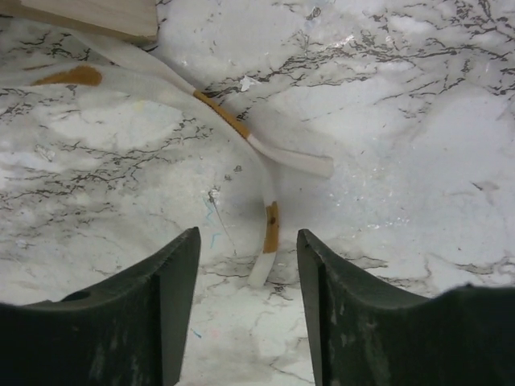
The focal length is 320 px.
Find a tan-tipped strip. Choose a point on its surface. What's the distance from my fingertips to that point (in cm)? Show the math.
Where the fingertips would meet: at (247, 236), depth: about 14.9 cm
Tan-tipped strip: at (229, 118), depth: about 16.0 cm
Ahead = object depth - fingertip depth = 16.0 - 14.9 = 1.1 cm
Right of the fingertips: about -1.0 cm
Down from the fingertips: about -5.8 cm
Distance = sqrt(ahead^2 + right^2 + down^2) = sqrt(1.1^2 + (-1.0)^2 + (-5.8)^2) = 6.0 cm
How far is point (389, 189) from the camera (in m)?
0.171
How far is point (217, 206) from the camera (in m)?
0.182
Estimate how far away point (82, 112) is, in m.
0.169
